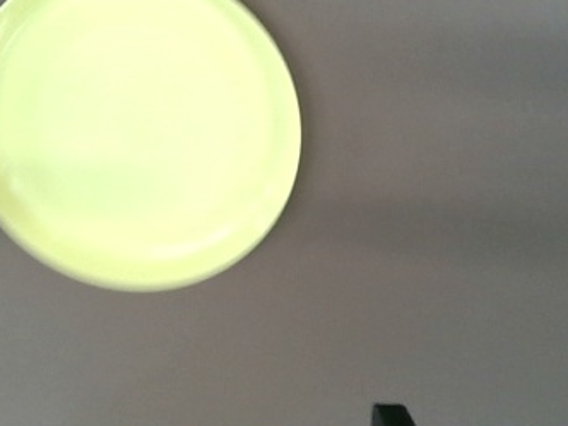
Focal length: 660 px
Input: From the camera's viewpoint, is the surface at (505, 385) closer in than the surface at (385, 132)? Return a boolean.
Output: False
